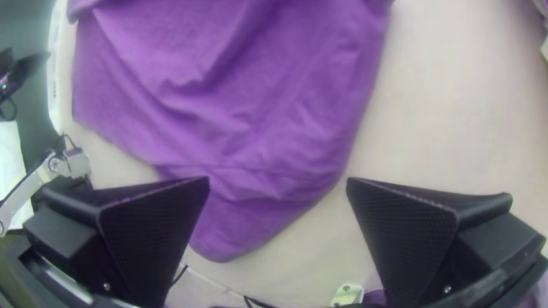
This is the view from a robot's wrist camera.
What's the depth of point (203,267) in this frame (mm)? 311
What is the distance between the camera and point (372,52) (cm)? 13
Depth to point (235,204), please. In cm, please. 22
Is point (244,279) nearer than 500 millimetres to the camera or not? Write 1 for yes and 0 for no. 1
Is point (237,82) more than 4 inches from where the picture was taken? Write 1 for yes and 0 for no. 1
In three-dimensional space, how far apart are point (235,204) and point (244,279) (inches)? 6
